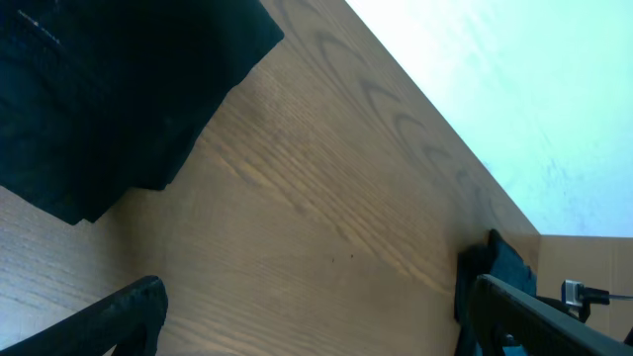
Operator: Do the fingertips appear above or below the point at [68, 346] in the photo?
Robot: Above.
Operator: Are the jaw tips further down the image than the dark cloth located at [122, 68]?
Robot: Yes.
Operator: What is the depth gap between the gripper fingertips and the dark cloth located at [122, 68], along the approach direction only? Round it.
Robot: 18 centimeters.
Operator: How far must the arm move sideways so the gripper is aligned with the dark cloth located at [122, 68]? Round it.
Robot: 15 centimeters to the left.
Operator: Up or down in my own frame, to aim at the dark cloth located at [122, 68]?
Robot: Up.
